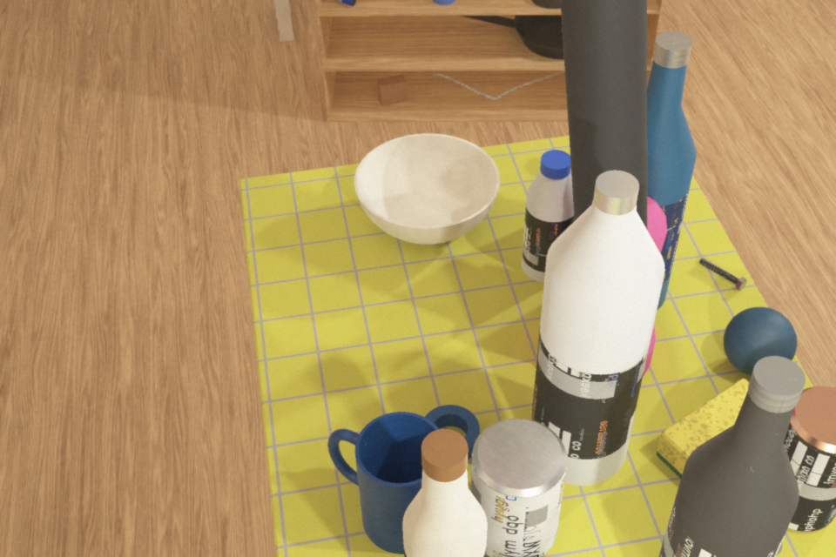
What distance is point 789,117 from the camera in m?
2.685

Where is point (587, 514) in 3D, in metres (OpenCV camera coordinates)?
(0.146, 0.204, 0.904)

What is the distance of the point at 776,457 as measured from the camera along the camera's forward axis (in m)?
0.662

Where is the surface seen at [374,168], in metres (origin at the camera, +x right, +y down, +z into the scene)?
(-0.049, -0.123, 1.171)

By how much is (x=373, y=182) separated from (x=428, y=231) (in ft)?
0.402

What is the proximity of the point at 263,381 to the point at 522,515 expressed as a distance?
0.316 meters

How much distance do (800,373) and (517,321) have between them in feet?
1.493

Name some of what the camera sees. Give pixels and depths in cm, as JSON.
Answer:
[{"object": "mug", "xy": [388, 462], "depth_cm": 90.1}, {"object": "bottle", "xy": [596, 330], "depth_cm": 77.8}]

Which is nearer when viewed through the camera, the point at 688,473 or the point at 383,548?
the point at 688,473

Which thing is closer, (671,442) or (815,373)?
(671,442)

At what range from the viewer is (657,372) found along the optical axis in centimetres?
101.2

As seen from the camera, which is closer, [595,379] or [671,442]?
[595,379]

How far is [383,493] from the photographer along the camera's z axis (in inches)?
32.26

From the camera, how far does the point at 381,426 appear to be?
86.1 cm

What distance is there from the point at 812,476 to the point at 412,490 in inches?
12.48

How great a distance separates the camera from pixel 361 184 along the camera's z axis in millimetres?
1148

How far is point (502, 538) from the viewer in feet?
2.764

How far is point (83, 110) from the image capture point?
2766 millimetres
